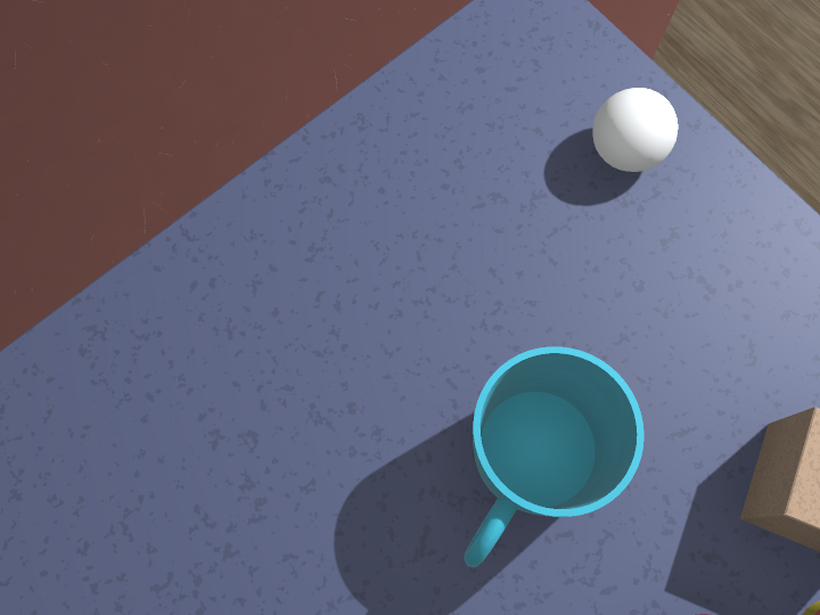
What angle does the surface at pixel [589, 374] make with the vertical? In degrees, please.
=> 2
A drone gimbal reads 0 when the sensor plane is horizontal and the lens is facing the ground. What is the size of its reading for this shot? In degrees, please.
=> 17
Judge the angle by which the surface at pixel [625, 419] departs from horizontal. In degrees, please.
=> 88
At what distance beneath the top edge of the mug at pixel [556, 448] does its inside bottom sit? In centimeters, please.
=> 9
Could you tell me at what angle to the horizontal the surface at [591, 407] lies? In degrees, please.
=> 86
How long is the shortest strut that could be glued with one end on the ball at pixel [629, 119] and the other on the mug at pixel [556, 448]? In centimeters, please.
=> 15
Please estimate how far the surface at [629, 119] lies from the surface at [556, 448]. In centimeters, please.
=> 22
